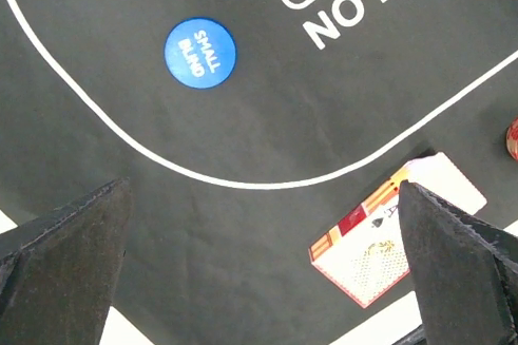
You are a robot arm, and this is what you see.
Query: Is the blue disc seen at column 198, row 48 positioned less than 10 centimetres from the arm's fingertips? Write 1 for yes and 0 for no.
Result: 0
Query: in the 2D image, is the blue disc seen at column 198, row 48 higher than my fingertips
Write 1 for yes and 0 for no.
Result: 1
